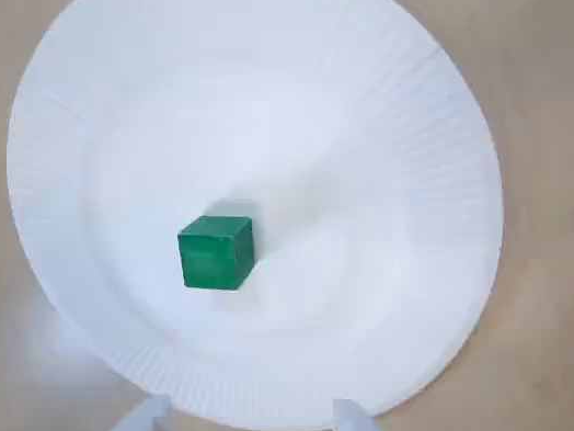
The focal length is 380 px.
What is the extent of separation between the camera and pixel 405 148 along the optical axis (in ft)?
0.48

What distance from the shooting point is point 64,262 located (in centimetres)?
18.0

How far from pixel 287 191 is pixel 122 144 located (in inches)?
2.90

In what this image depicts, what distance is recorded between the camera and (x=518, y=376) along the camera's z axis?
17.6 cm

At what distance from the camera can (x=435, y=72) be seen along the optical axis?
13.5 centimetres

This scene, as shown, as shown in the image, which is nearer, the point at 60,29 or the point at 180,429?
the point at 60,29

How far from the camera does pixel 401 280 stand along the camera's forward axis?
6.33 inches

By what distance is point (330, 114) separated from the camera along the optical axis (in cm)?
14.6

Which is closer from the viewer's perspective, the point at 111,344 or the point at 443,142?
the point at 443,142

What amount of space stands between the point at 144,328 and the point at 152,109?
0.361ft

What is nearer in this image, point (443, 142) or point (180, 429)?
point (443, 142)

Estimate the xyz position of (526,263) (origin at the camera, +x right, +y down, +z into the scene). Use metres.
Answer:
(0.091, 0.019, 0.159)

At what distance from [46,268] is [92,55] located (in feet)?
0.35

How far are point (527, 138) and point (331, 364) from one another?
0.385 ft

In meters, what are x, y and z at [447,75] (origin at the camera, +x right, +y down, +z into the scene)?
(0.051, -0.045, 0.135)

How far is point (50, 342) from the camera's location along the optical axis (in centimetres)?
21.0

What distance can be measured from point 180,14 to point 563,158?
0.14 meters

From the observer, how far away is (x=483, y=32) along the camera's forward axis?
0.448 ft

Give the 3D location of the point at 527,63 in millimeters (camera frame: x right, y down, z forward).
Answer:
(77, -49, 138)

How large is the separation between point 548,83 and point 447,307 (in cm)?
8.5

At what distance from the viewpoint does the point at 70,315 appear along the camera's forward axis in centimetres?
19.0
